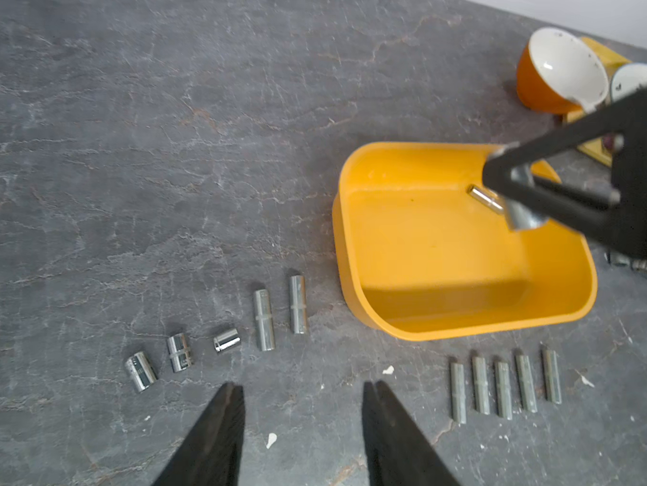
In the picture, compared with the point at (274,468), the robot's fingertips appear higher.
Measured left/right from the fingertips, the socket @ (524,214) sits 12.5 cm to the right.
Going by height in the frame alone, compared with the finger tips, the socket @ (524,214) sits higher.
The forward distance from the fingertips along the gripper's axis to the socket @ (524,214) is 9.9 cm.
